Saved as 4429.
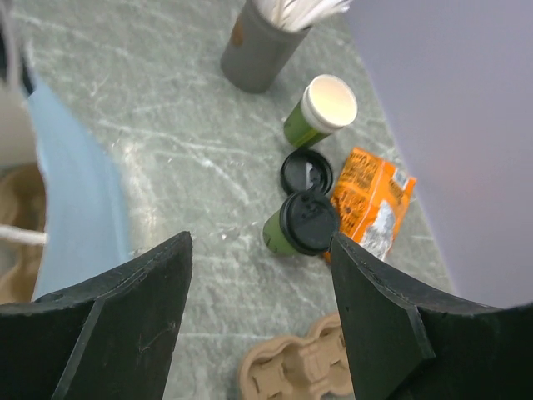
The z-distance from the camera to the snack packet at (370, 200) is 592 millimeters.
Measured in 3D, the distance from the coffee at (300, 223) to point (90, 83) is 374 millimeters.
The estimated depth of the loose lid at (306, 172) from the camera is 574 millimeters.
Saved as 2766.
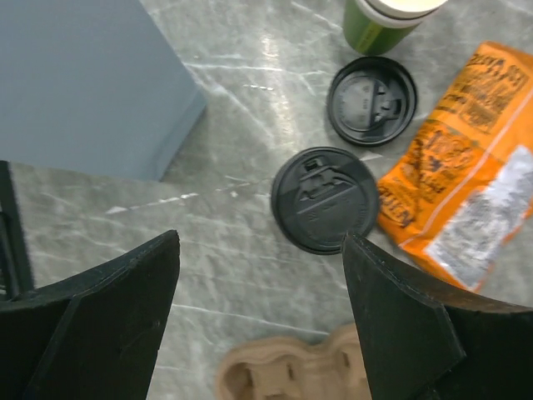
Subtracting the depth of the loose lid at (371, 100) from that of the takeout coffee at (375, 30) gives -56 millimeters.
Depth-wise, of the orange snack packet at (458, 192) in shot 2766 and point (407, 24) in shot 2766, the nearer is point (407, 24) in shot 2766.
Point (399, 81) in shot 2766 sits 341 millimeters from the camera.
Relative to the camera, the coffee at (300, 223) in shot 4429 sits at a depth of 426 millimeters.
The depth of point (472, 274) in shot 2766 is 344 millimeters.
